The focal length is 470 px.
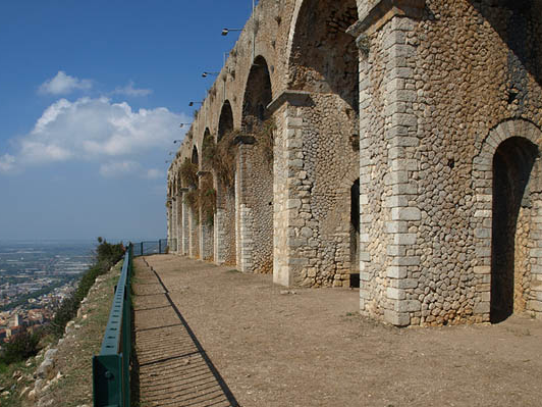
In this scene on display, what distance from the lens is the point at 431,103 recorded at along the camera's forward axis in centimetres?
731

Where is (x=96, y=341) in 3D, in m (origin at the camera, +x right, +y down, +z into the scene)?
(-2.26, 1.78, 6.08)

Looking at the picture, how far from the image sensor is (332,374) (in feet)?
16.7

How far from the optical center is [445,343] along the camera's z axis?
6307 mm

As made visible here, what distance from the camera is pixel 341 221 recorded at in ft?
39.7

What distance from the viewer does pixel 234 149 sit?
56.7 feet

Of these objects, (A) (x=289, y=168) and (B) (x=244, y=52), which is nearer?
(A) (x=289, y=168)

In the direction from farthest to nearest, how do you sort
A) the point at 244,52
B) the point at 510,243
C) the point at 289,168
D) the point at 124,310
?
the point at 244,52 > the point at 289,168 > the point at 510,243 > the point at 124,310

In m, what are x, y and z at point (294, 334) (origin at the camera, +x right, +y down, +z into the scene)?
(0.36, 1.94, 7.00)

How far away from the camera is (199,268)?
62.6 ft

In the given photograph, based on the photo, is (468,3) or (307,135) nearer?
(468,3)

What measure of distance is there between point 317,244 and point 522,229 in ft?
16.1

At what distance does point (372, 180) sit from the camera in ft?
25.7

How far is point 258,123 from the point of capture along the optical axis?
16375 mm

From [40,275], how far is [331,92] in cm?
3477

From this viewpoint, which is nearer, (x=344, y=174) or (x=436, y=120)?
(x=436, y=120)

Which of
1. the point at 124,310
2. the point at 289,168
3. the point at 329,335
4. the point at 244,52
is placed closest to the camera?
the point at 124,310

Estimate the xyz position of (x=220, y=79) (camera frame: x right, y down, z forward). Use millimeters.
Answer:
(-2091, -5151, 19482)

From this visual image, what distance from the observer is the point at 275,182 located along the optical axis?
12781mm

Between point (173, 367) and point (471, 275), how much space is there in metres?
4.81

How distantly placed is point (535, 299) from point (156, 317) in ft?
21.5

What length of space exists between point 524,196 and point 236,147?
10.2 metres

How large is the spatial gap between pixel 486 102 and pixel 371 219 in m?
2.64
